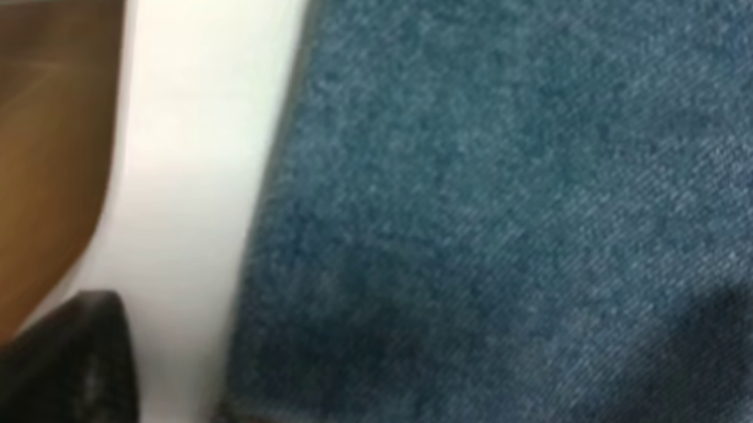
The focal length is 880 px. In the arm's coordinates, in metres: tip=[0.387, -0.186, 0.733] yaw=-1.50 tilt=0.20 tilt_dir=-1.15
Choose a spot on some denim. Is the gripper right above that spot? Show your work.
Denim: at (595, 129)
Where the gripper would land: (452, 322)
Offset right in the image ~ 0.020 m
Offset up in the image ~ 0.028 m
Image right, in the arm's axes = (cos(yaw), sin(yaw)) = (cos(-1.50), sin(-1.50)) = (0.071, -0.997)
Image up, in the arm's axes = (-sin(yaw), cos(yaw)) = (0.997, 0.071)
Move = offset right * image right + offset up * image up = 0.020 * (0.071, -0.997) + 0.028 * (0.997, 0.071) = (0.029, -0.018) m
Goal = tip + move = (0.387, -0.186) + (0.029, -0.018) = (0.416, -0.204) m
Length of the move = sqrt(0.029**2 + (-0.018)**2) = 0.034 m
Lined up (within 0.02 m)? 0.034 >= 0.02, so no
